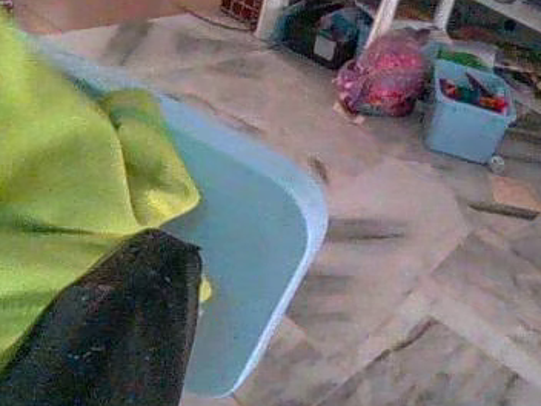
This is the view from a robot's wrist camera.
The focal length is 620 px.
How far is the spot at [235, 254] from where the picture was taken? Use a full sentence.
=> The z-distance from the camera to the spot at [235, 254] is 15.6 inches.
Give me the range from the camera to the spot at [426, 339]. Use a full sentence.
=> The spot at [426, 339] lies at roughly 45.8 inches from the camera.
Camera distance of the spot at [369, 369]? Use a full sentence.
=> The distance between the lens and the spot at [369, 369] is 42.6 inches.
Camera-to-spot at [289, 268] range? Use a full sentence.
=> The scene depth at the spot at [289, 268] is 15.0 inches.
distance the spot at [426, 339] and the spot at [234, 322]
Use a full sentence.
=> Taking depth into account, the spot at [426, 339] and the spot at [234, 322] are 33.0 inches apart.
